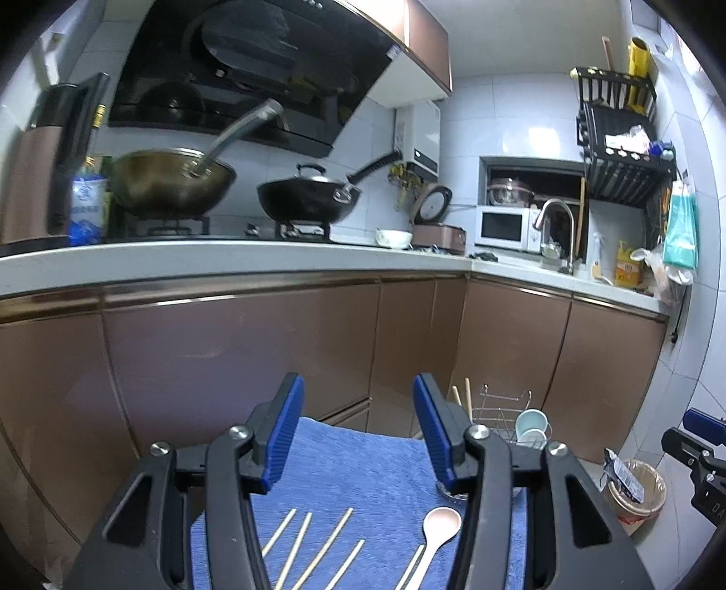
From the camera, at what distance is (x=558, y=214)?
4.222ft

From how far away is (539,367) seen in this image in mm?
910

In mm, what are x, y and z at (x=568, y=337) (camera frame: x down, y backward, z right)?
(122, -826, 785)

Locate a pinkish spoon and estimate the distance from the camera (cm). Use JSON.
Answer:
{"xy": [438, 528], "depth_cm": 26.7}

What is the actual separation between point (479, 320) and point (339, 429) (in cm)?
80.5

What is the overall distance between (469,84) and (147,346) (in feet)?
7.28

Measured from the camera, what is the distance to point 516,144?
1.30 metres

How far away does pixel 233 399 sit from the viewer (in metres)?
0.42

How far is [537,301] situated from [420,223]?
2.846 feet

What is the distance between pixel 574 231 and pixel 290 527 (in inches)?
62.27

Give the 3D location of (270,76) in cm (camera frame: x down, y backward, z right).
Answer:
(-62.2, -53.8, -24.3)

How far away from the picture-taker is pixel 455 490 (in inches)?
2.59

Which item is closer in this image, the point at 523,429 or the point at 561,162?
the point at 523,429

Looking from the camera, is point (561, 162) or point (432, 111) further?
point (432, 111)

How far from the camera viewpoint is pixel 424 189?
1469mm

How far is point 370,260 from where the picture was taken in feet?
1.96

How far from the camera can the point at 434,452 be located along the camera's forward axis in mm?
82

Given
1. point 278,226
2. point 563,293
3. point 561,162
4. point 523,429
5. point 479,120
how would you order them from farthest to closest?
point 479,120 → point 561,162 → point 563,293 → point 278,226 → point 523,429
